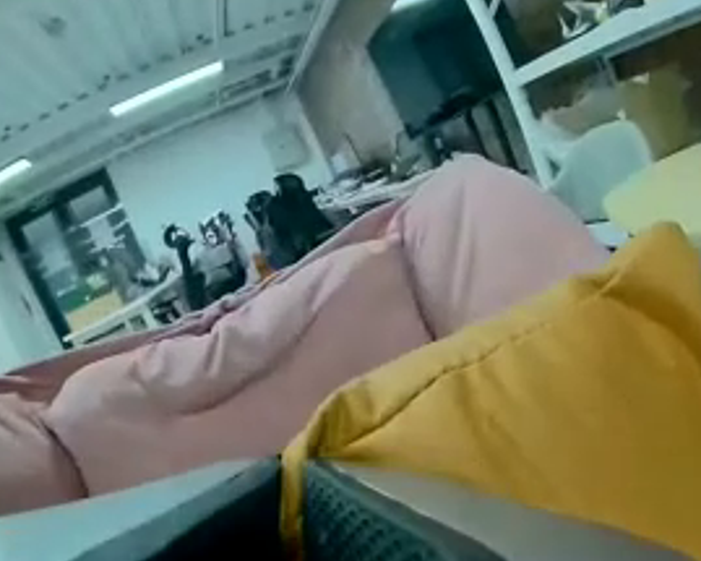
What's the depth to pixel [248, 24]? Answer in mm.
3780 millimetres
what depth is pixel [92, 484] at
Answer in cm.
28.3 centimetres
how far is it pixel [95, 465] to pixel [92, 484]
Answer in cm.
1.8 centimetres
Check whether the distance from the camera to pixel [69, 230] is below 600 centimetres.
yes
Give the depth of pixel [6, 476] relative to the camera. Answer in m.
0.248 metres
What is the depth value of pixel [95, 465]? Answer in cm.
28.6 centimetres
